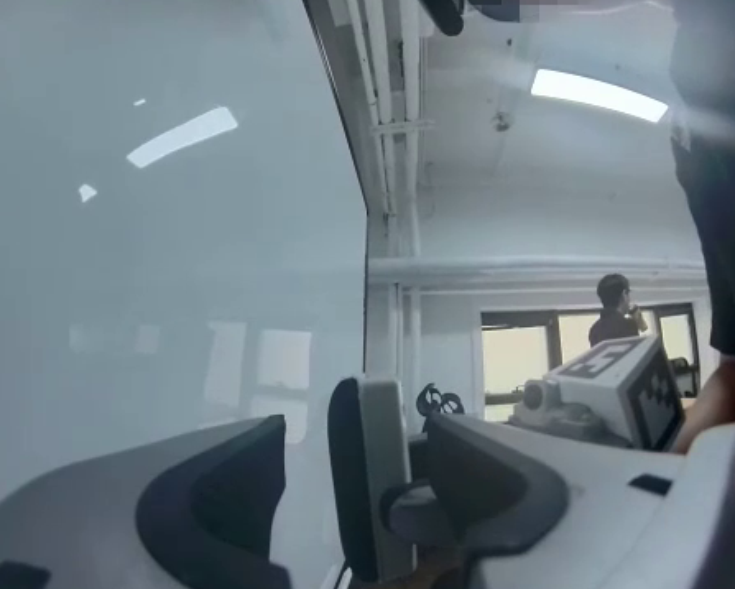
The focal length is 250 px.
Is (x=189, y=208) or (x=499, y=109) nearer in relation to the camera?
(x=189, y=208)

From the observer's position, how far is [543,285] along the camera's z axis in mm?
2378

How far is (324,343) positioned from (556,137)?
120.56 inches

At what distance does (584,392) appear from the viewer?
0.113m

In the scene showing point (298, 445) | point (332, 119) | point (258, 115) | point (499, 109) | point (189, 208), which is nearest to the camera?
point (189, 208)

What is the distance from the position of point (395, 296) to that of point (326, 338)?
1955mm

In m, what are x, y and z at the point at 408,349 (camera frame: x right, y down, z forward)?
(0.372, 0.499, 2.199)

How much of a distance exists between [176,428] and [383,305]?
2273mm

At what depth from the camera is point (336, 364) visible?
41.4 cm

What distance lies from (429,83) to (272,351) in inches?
94.61

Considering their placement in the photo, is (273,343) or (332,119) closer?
(273,343)

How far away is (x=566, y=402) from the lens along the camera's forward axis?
0.126m

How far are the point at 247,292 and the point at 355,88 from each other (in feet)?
7.195

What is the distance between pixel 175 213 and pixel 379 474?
0.166m

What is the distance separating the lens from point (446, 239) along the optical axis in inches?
94.78

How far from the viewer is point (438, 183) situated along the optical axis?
8.567ft

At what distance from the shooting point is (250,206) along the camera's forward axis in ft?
0.594

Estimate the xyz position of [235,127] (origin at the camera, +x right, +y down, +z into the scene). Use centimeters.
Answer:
(-9.8, -12.6, 15.3)

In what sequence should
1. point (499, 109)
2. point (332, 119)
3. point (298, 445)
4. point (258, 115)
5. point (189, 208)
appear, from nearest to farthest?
point (189, 208), point (258, 115), point (298, 445), point (332, 119), point (499, 109)

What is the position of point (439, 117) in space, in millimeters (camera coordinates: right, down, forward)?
(686, -1668, 2011)

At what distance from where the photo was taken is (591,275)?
1.897 metres

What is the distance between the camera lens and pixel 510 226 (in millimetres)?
2399
